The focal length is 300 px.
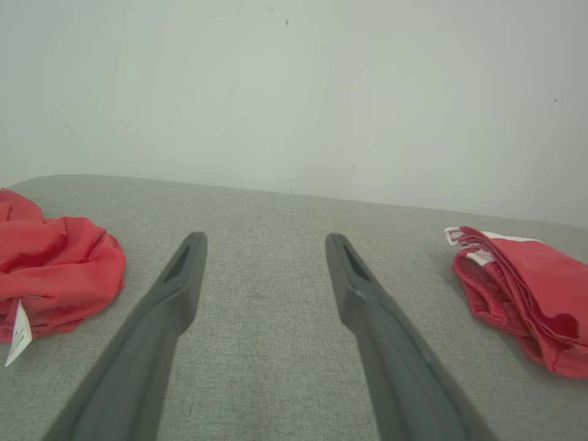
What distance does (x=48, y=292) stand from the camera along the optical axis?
170mm

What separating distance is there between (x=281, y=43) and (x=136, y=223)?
418 millimetres

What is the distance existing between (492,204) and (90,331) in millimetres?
845

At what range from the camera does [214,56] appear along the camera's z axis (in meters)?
0.534

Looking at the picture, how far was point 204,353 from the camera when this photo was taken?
203 mm

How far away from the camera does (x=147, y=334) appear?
0.214ft

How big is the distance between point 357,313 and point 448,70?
2.192 feet

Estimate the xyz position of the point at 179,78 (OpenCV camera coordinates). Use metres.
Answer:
(-0.213, -0.266, 0.541)

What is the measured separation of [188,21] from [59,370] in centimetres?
55.6

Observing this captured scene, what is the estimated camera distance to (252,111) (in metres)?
0.588

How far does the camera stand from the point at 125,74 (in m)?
0.522

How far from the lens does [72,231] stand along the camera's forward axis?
0.245 meters

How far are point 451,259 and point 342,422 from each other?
251 mm

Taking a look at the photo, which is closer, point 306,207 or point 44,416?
point 44,416

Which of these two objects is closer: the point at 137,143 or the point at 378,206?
the point at 378,206

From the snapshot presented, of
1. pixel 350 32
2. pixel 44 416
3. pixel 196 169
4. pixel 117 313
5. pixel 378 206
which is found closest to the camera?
pixel 44 416

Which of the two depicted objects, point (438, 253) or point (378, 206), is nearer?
point (438, 253)

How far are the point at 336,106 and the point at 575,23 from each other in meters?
0.462

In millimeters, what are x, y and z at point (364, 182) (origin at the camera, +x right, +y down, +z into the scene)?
(155, -83, 695)

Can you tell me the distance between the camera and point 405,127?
0.647m

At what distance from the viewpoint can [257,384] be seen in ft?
0.635

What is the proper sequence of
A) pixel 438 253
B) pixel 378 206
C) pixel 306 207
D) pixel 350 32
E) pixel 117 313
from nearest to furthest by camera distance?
pixel 117 313 < pixel 438 253 < pixel 306 207 < pixel 378 206 < pixel 350 32

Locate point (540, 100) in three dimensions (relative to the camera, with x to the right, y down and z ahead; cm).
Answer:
(49.8, -24.3, 65.7)
